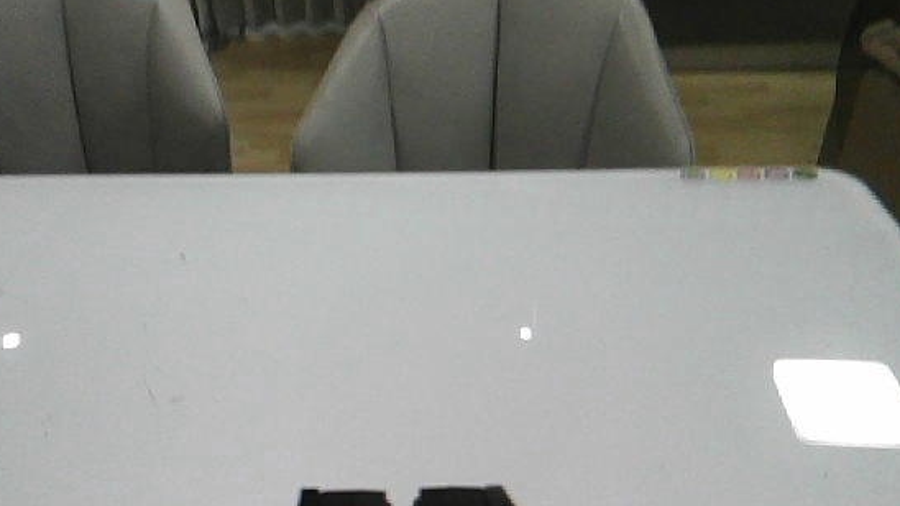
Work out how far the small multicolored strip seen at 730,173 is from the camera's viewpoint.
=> 34.3 inches
